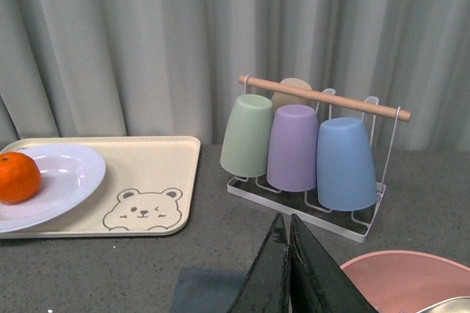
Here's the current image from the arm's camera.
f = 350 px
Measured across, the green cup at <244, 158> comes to 7 centimetres.
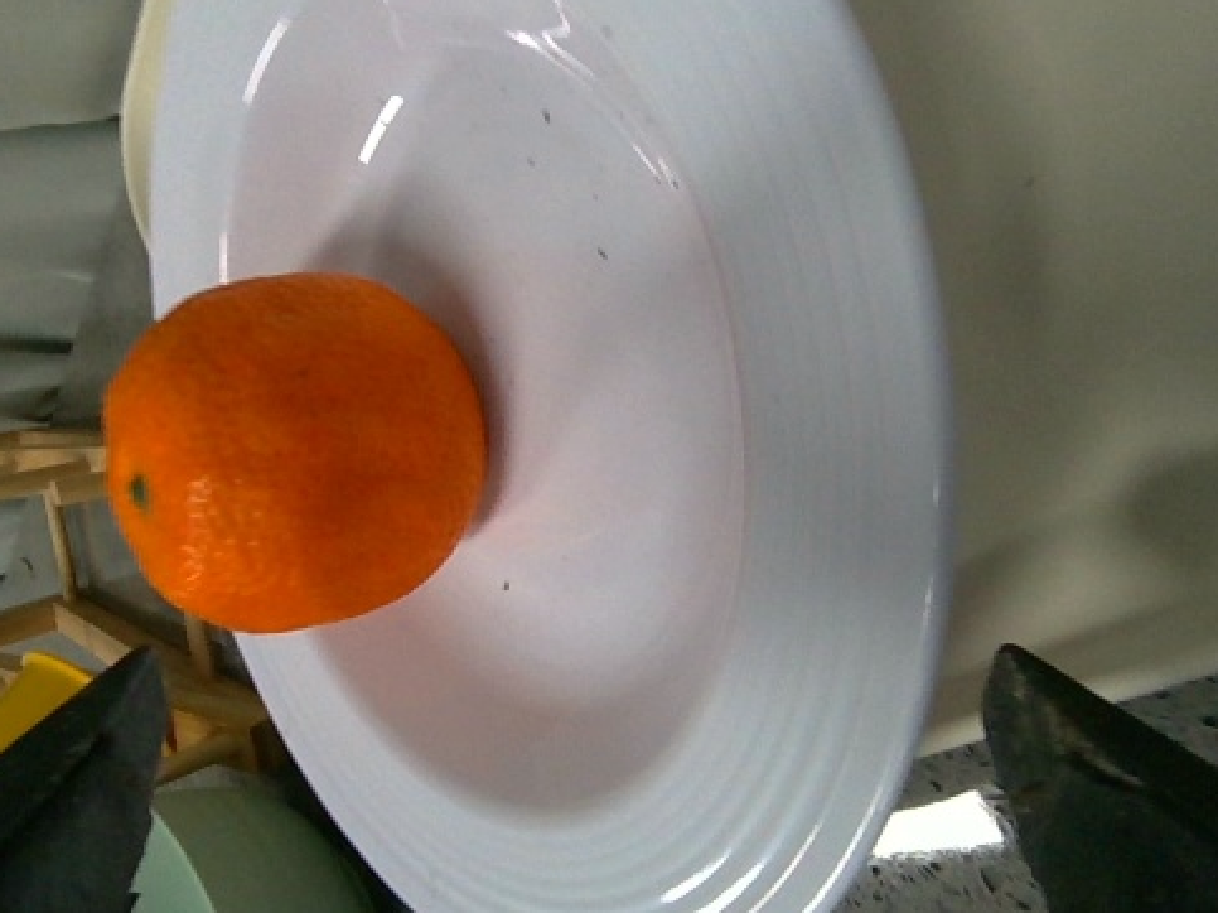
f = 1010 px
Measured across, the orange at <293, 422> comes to 7 centimetres.
